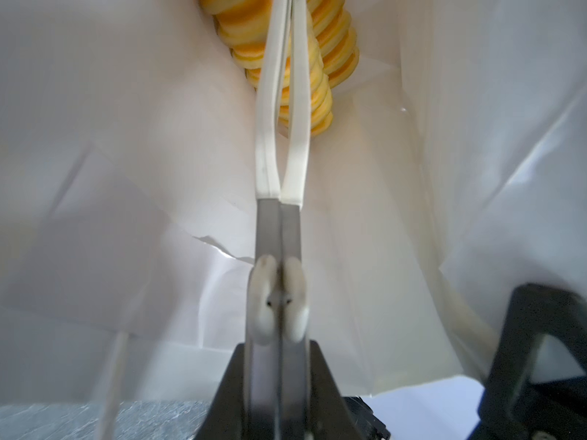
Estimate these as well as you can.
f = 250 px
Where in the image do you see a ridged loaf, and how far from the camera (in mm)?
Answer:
333,50, 209 mm
